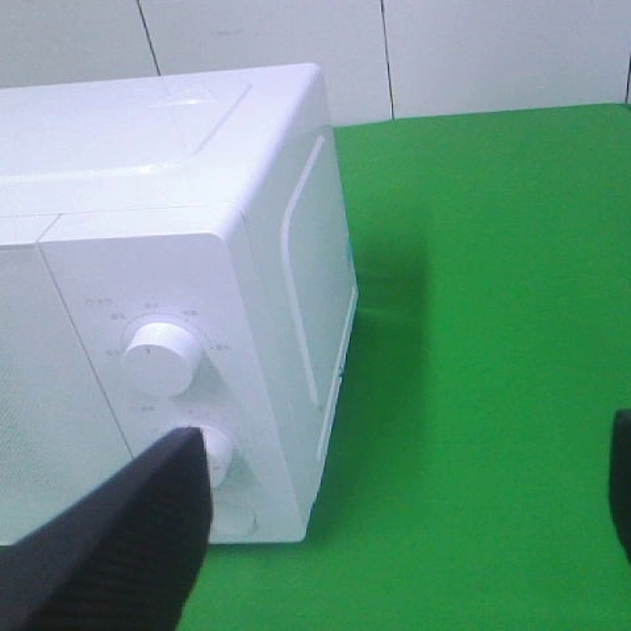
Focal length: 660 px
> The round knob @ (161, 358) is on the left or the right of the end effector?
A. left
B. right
A. left
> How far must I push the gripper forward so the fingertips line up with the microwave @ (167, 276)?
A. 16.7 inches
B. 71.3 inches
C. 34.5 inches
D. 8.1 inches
D. 8.1 inches
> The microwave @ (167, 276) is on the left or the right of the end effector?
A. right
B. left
B. left
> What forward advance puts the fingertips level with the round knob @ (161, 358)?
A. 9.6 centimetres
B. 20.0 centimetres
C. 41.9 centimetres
B. 20.0 centimetres
